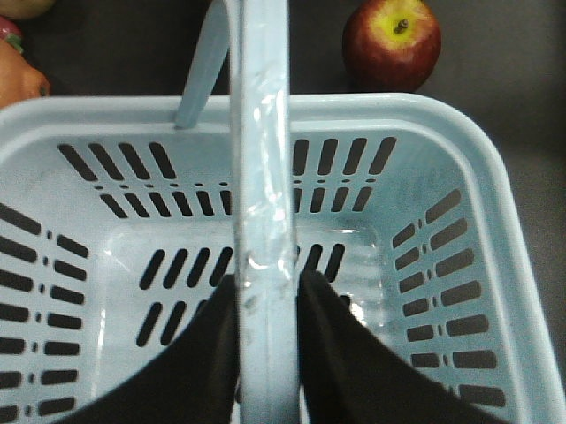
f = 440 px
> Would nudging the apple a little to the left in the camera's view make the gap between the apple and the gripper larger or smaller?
smaller
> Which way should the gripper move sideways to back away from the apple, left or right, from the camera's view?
left
